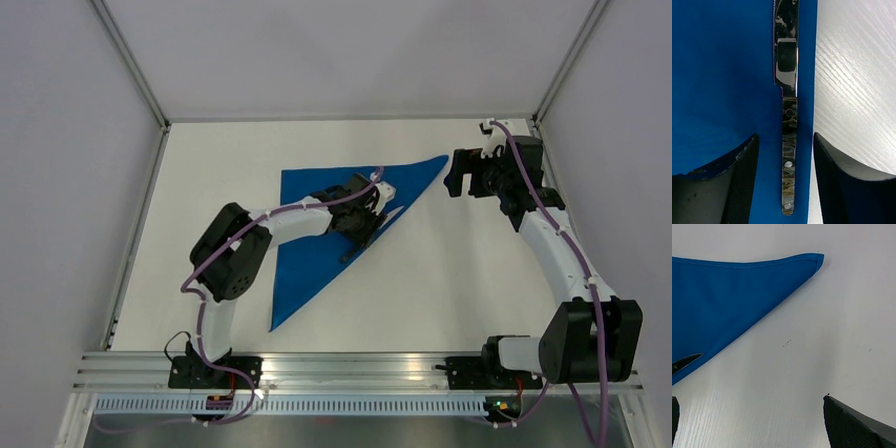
Question: What is the separation between the fingertips and the blade at pixel (x=674, y=368) (inches)? Reply in plain English.
Answer: 9.0 inches away.

